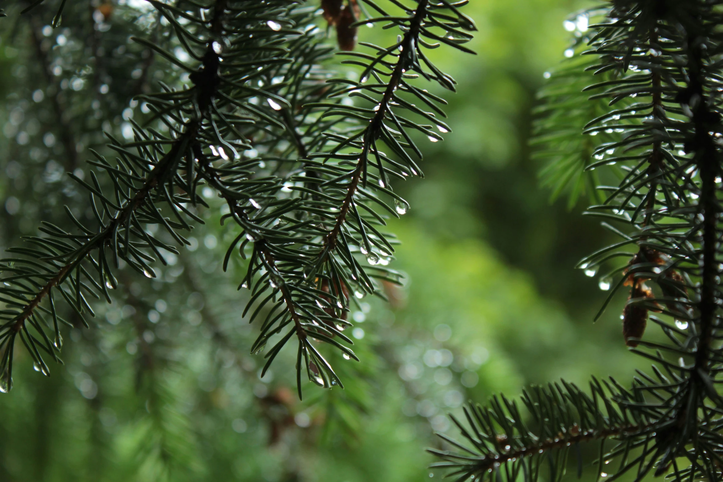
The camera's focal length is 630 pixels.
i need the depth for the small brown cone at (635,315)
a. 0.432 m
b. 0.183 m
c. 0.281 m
b
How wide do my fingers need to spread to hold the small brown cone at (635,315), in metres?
0.007 m
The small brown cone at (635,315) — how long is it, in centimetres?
1.9 cm
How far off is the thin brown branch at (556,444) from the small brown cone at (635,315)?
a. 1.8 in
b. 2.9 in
a
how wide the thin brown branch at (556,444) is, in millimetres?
3 mm
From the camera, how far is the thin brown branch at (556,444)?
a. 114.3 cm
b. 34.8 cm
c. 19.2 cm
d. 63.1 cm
c
